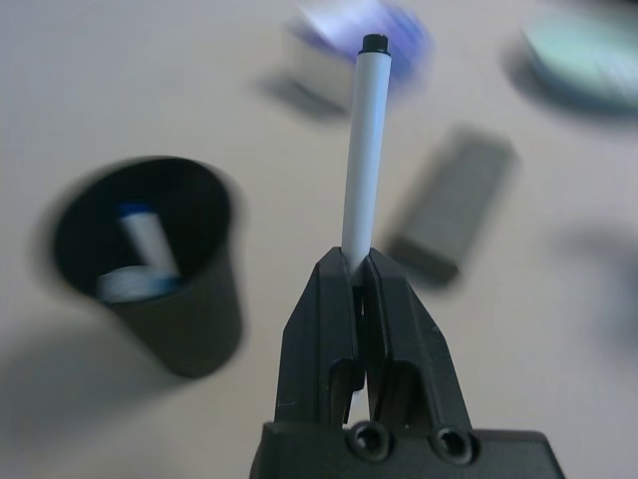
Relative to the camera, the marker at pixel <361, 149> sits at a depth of 11.4 cm.
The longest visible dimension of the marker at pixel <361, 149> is 6.7 cm.
